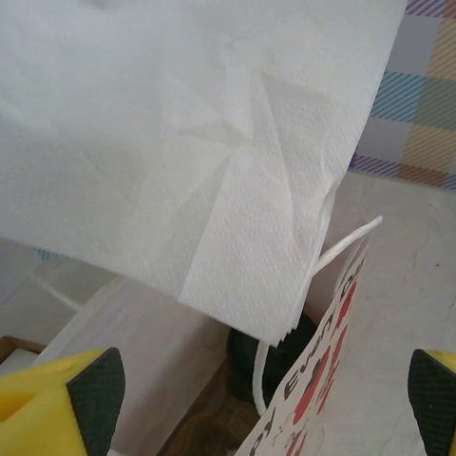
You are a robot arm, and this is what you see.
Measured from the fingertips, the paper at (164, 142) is 7.8 centimetres away.
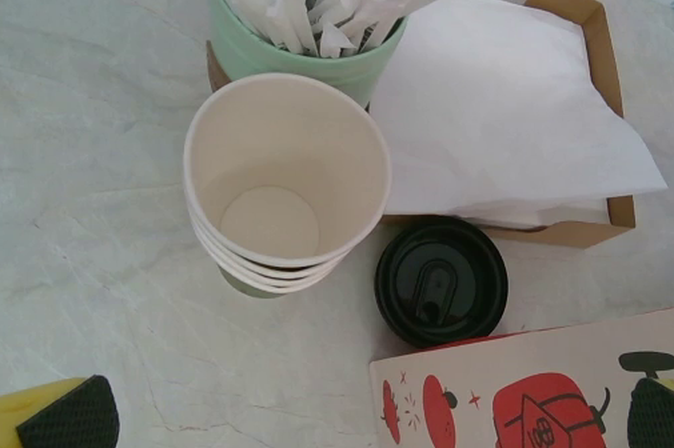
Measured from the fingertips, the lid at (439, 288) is 28.0 centimetres away.
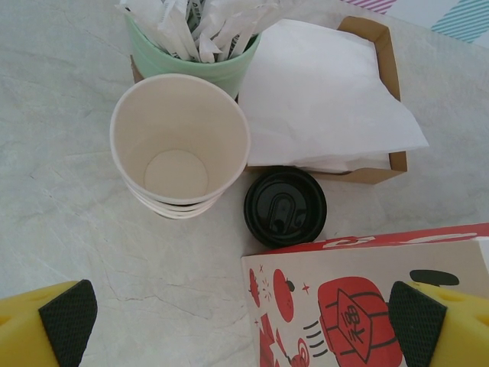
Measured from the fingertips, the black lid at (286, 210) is 25.3 centimetres away.
